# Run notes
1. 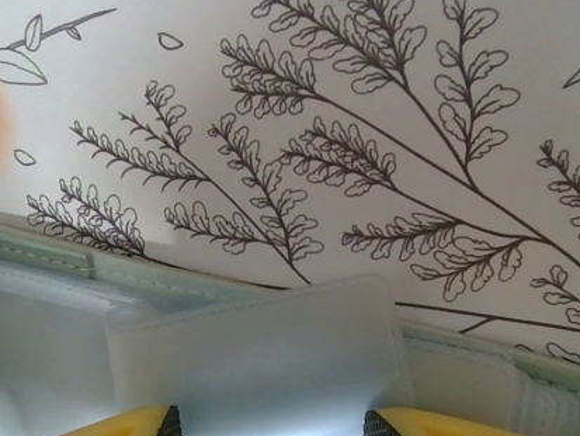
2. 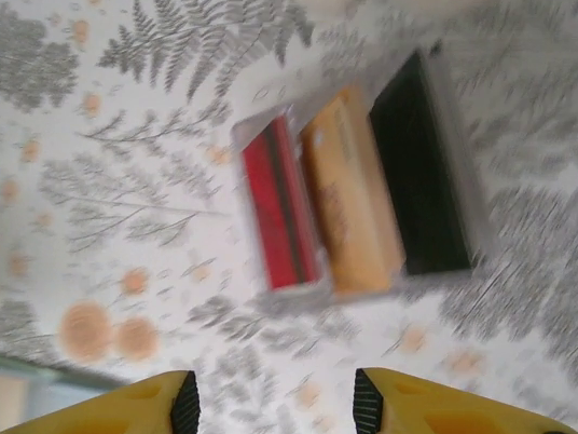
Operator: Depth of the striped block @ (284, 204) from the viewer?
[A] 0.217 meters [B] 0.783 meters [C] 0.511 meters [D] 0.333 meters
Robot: [A]
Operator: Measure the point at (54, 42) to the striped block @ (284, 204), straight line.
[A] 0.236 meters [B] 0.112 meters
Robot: [A]
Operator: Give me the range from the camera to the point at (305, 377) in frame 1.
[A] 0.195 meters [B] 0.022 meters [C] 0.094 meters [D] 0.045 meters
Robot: [C]
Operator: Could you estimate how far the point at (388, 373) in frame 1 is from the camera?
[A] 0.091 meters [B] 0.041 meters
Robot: [A]
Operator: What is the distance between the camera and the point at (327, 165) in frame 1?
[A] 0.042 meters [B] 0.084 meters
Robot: [B]
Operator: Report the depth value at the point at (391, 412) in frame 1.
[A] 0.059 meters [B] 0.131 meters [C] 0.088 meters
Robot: [C]
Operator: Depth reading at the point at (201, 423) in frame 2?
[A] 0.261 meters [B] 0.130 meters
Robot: [A]
